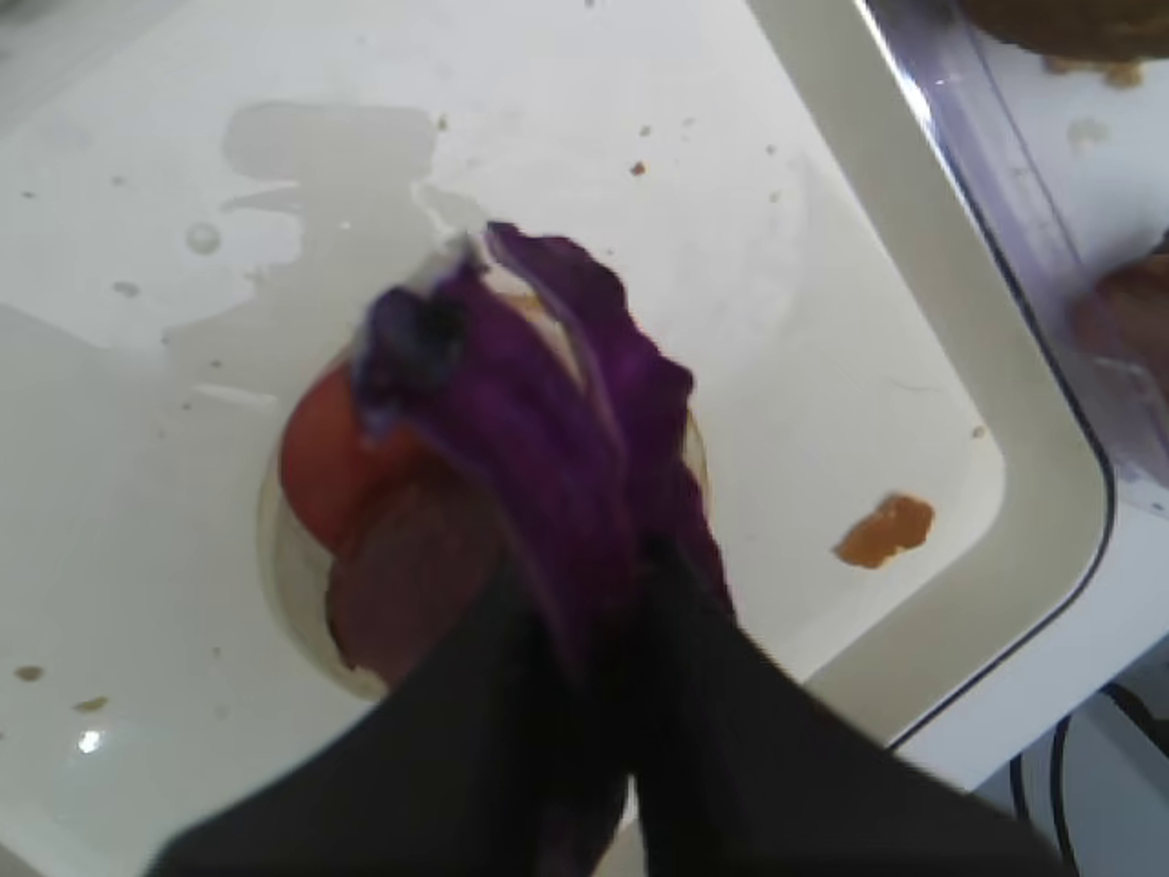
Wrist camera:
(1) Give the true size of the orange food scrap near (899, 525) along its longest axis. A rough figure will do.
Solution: 2 centimeters.
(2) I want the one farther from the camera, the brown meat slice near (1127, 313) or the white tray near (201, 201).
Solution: The brown meat slice.
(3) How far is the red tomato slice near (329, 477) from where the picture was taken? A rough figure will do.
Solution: 17 centimeters.
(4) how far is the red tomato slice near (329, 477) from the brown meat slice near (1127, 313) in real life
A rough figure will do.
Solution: 17 centimeters.
